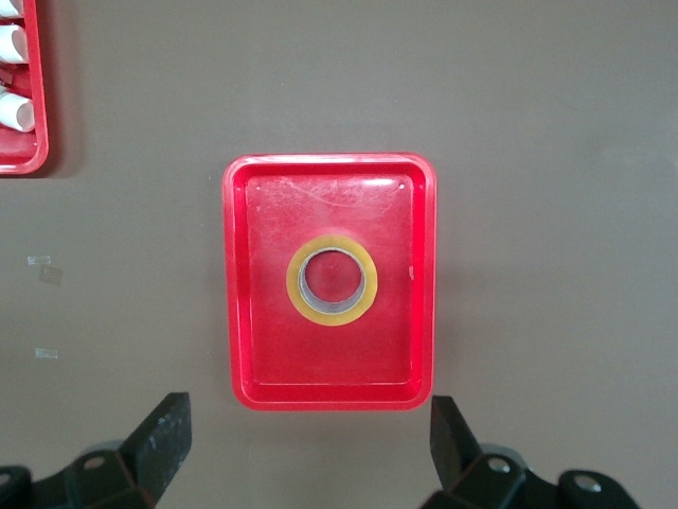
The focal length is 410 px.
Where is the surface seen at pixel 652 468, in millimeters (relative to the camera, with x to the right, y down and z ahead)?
(437, 299, 574)

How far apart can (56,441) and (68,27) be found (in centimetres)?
56.6

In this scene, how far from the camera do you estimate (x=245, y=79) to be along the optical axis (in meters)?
0.520

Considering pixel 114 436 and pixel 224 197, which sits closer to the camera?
pixel 224 197

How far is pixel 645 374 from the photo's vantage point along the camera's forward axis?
0.557 meters

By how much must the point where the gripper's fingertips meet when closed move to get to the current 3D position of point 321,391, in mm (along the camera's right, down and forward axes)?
(-17, 124, 392)

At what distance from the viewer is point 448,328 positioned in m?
0.555

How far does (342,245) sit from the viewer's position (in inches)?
19.46

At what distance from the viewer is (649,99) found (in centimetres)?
51.4

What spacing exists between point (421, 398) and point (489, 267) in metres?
0.195

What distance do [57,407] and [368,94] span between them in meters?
0.611

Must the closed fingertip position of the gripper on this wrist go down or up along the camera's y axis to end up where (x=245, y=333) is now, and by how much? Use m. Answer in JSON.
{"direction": "down", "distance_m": 0.043}

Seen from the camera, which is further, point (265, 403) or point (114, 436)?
point (114, 436)

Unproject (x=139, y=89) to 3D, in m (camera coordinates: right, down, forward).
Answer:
(-0.261, -0.215, 0.524)

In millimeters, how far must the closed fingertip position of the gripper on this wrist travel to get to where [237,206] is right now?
397

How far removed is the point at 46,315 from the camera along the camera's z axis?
564 millimetres

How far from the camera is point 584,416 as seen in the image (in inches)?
22.29

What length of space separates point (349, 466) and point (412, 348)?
7.73 inches

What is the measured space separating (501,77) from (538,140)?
3.63 inches

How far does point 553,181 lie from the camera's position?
0.528 m

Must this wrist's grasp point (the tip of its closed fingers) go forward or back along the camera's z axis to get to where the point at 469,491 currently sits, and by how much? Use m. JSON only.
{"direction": "back", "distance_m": 0.068}

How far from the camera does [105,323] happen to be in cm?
56.3

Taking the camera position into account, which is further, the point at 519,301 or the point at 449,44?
the point at 519,301

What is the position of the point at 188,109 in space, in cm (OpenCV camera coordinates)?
(-19.8, -18.9, 52.6)

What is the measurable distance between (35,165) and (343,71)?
0.404 metres
